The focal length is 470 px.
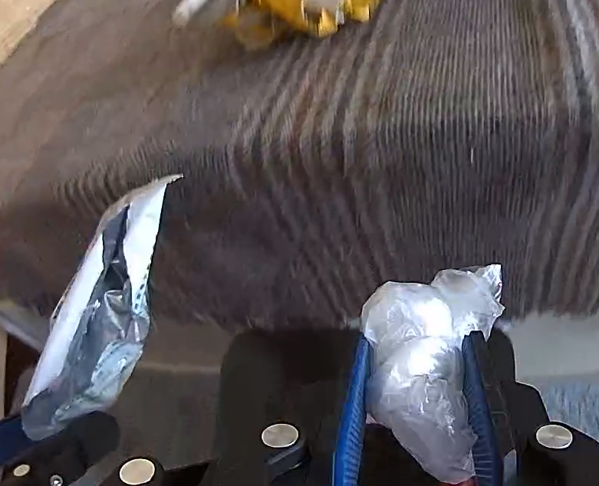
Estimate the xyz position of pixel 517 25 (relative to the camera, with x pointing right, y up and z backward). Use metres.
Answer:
(0.086, 0.091, -0.165)

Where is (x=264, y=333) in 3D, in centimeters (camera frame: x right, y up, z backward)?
(-2.5, -6.2, -32.1)

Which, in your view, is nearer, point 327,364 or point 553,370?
point 327,364

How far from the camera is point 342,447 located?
0.248 ft

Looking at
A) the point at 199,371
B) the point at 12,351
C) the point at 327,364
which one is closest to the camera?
the point at 327,364

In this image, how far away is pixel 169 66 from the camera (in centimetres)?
26.1

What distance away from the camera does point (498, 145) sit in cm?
14.8

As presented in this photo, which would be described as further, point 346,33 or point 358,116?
point 346,33

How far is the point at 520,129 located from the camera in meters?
0.142

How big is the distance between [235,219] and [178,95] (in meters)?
0.075

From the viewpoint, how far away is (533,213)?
0.563 feet

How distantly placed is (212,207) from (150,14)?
238 mm

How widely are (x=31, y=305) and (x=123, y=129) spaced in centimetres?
25.8

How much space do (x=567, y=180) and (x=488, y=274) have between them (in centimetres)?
5.7

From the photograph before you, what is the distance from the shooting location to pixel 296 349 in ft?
0.999

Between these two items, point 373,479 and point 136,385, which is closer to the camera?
point 373,479

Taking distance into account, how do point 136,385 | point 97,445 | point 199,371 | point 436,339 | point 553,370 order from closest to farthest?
point 436,339 → point 97,445 → point 553,370 → point 199,371 → point 136,385

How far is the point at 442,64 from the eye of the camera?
167mm

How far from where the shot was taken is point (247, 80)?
21.4cm

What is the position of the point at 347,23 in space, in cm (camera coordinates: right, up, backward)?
(2.0, 10.7, -21.2)

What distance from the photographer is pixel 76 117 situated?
0.282m

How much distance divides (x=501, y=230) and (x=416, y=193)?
0.140 ft

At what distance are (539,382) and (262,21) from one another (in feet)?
1.322
